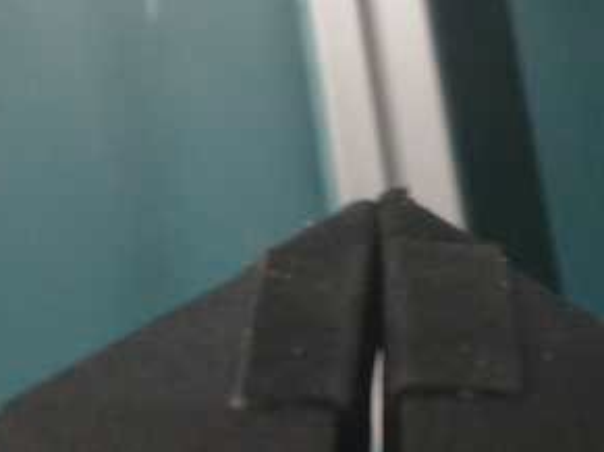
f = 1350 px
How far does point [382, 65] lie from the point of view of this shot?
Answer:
14.1 inches.
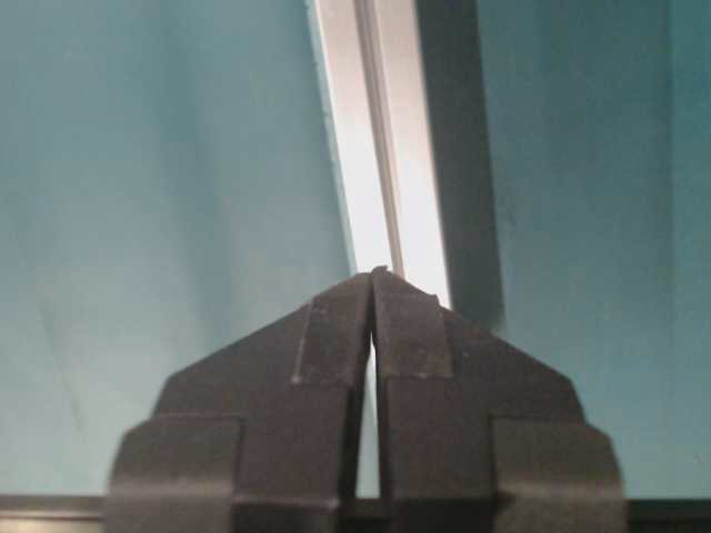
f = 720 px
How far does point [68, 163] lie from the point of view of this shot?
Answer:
11.4 inches.
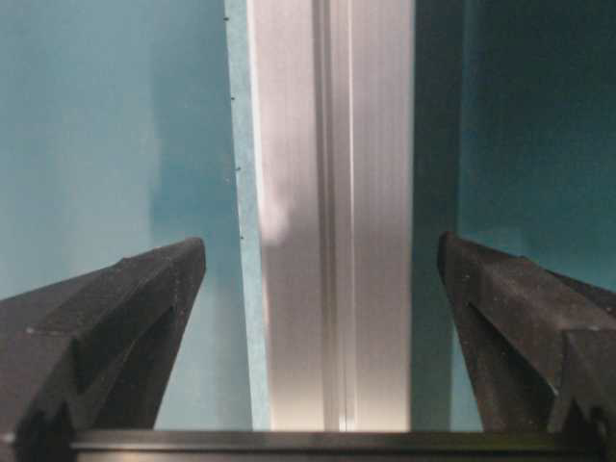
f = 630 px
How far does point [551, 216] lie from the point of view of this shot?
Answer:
6.8 inches.
